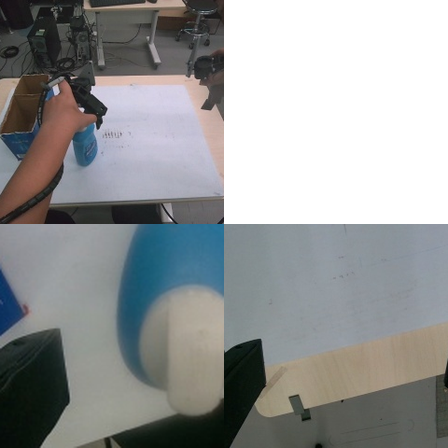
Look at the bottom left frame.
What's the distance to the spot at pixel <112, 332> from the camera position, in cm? approximately 30.1 cm
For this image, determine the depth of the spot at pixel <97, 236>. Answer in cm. approximately 27.1 cm
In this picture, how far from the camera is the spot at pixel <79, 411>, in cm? approximately 33.6 cm
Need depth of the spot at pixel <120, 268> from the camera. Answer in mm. approximately 278 mm
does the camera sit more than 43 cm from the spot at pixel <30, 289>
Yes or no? no
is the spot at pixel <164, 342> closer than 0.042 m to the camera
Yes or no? no
